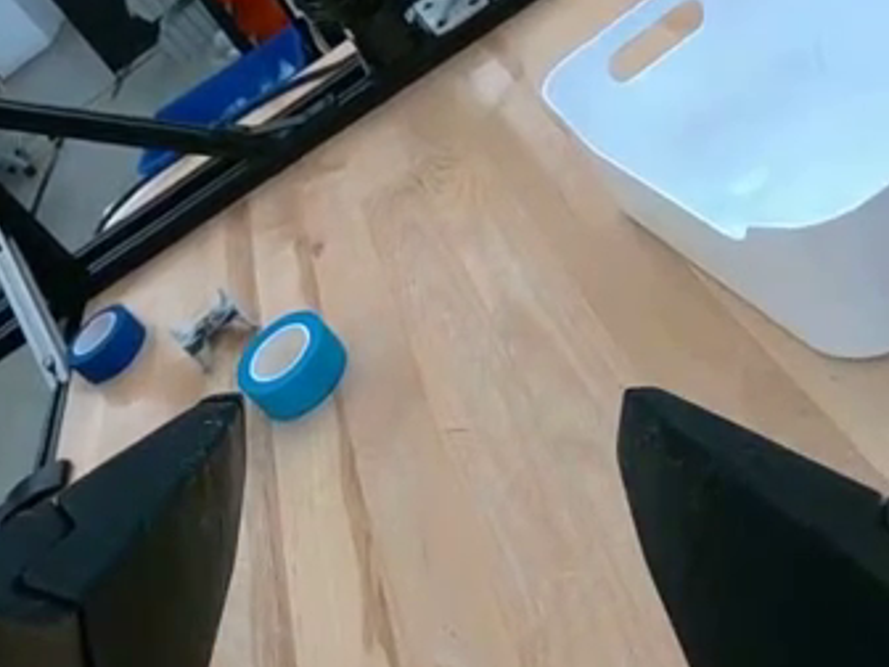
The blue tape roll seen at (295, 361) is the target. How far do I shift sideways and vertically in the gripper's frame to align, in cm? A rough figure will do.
Go 4 cm to the left and 16 cm down.
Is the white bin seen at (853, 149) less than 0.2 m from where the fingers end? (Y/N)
N
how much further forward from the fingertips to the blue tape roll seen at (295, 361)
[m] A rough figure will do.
About 0.34 m.
